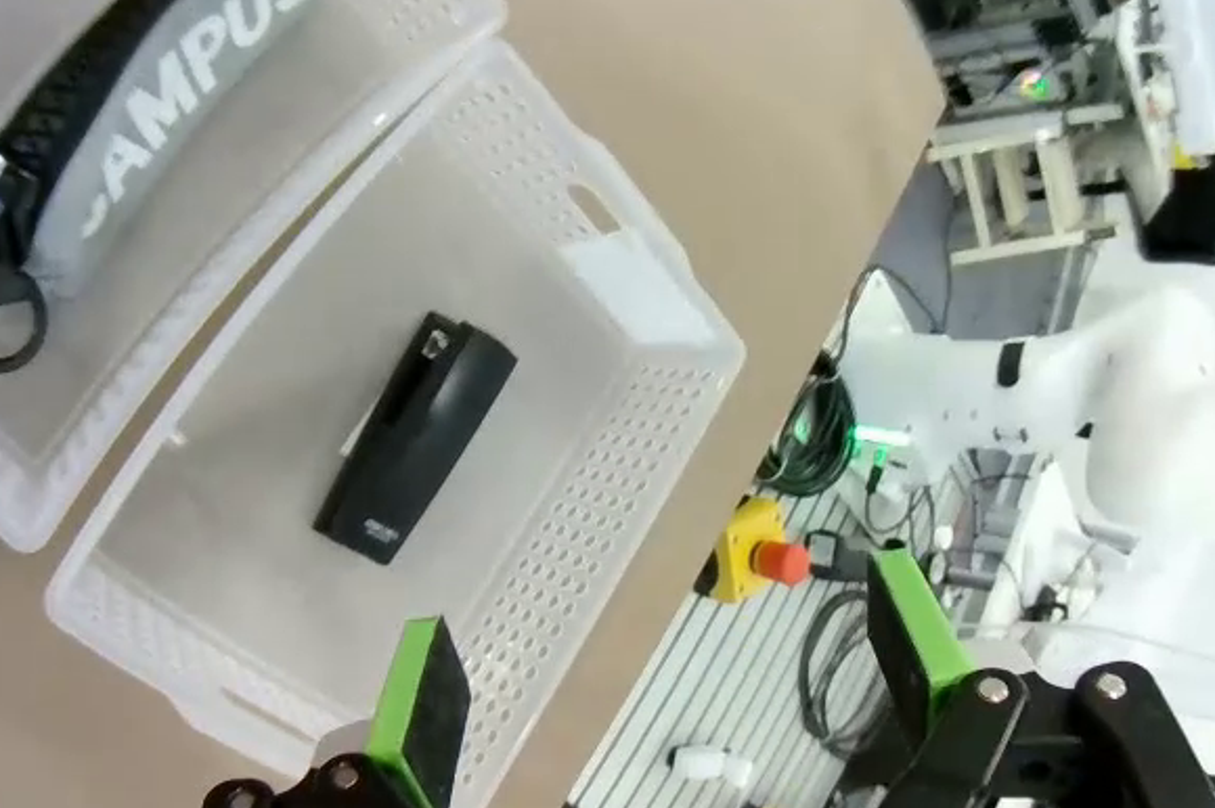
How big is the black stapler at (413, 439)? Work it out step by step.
True span ≈ 10.9 cm
Edge pixels: (351, 548), (476, 330)
Span in the image = sqrt((476 - 351)^2 + (548 - 330)^2) = 251 px
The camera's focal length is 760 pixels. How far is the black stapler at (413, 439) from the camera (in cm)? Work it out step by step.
Distance = focal length * true span / span in the image = 760 * 10.9 / 251 = 33.0 cm
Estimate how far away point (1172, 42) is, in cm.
158.1
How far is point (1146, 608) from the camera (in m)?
0.820
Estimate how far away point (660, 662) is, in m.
0.664
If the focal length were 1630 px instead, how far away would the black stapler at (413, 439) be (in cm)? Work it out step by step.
Distance = focal length * true span / span in the image = 1630 * 10.9 / 251 = 70.8 cm
